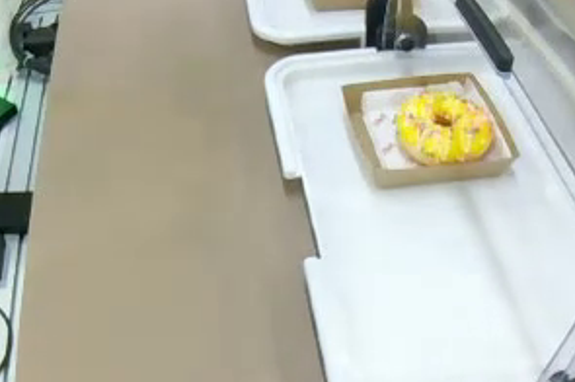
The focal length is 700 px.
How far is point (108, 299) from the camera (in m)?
0.575
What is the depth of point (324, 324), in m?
0.521
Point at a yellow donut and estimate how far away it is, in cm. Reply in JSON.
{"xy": [445, 129], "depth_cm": 65.0}
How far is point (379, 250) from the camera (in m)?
0.588
